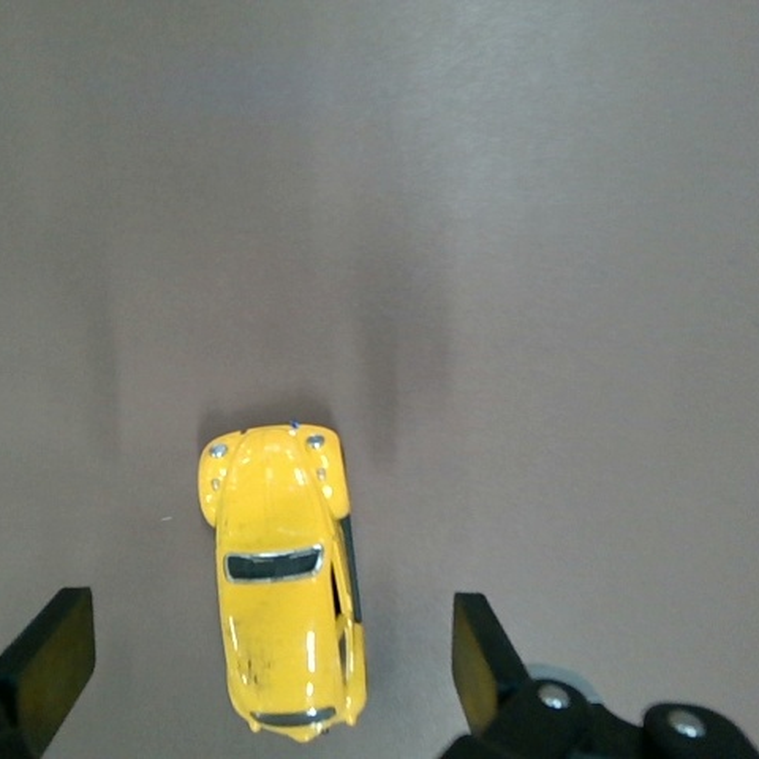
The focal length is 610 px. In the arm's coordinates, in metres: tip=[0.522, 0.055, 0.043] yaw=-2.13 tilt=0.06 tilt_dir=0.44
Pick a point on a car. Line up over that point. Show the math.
Car: pixel (274, 494)
Where the gripper would land: (283, 583)
Error right in the image ≈ -0.004 m
Error up in the image ≈ 0.025 m
Image right, in the arm's axes = (cos(yaw), sin(yaw)) = (cos(-2.13), sin(-2.13)) = (-0.531, -0.848)
Image up, in the arm's axes = (-sin(yaw), cos(yaw)) = (0.848, -0.531)
Move = error right × image right + error up × image up = -0.004 × (-0.531, -0.848) + 0.025 × (0.848, -0.531) = (0.023, -0.010) m
New position = tip + move = (0.522, 0.055) + (0.023, -0.010) = (0.545, 0.045) m
Length of the move = √(0.023² + (-0.010)²) = 0.025 m
Lined up to begin with (within 0.02 m)? 0.025 ≥ 0.02, so no
